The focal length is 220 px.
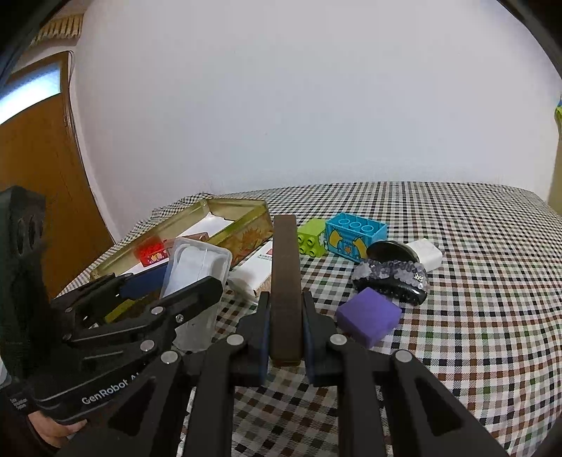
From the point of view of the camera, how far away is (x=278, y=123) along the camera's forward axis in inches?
17.10

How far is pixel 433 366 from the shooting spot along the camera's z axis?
105 millimetres

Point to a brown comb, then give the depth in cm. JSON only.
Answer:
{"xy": [286, 281], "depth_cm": 11.7}

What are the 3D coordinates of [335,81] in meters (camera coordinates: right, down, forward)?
(0.105, -0.310, 0.328)

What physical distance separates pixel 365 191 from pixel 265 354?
40.1cm

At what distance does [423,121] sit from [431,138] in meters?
0.041

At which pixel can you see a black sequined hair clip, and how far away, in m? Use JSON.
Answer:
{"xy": [393, 277], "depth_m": 0.161}

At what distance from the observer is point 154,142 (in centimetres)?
58.4

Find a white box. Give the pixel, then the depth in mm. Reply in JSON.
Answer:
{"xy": [427, 253], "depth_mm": 181}

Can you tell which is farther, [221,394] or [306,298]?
[306,298]

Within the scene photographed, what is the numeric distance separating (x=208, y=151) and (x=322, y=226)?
1.469ft

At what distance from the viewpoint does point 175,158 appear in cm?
59.2

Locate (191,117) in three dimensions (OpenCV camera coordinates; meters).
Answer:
(-0.254, -0.343, 0.498)

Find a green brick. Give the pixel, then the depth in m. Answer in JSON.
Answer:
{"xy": [312, 237], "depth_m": 0.242}

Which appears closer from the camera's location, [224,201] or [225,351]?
[225,351]

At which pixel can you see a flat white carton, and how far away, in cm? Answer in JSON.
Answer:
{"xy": [254, 268], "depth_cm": 22.5}

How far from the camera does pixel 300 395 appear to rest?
120 mm

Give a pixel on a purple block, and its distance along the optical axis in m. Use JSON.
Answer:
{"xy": [367, 318], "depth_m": 0.143}

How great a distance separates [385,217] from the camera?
302 mm

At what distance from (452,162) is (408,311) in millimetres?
402

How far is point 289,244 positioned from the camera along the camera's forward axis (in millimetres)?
136

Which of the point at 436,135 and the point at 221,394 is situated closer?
the point at 221,394

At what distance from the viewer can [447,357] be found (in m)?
0.106
